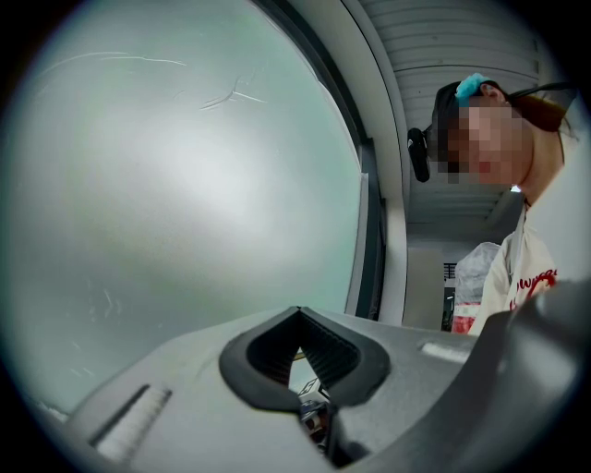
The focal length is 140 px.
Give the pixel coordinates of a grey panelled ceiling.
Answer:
(463, 55)

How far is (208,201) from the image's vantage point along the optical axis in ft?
0.56

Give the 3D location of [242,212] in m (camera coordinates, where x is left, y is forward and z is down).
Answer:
(0.089, 0.216, -0.042)

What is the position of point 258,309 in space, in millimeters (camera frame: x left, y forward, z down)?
(73, 238, 133)

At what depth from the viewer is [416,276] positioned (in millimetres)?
1196

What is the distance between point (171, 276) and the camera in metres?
0.13

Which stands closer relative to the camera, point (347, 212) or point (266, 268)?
point (266, 268)

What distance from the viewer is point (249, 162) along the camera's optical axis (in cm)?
22.3

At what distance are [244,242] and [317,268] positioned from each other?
25.2 cm

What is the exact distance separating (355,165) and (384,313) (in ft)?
4.76

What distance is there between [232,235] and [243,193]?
0.07 m

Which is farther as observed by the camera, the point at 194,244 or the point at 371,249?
the point at 371,249

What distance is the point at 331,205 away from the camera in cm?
49.4

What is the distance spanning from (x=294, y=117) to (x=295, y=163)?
0.15 m

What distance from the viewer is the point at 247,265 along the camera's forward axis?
225 mm

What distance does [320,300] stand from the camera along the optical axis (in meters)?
0.43

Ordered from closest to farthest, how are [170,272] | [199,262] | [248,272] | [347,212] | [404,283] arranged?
[170,272]
[199,262]
[248,272]
[347,212]
[404,283]

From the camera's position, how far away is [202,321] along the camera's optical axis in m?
0.16
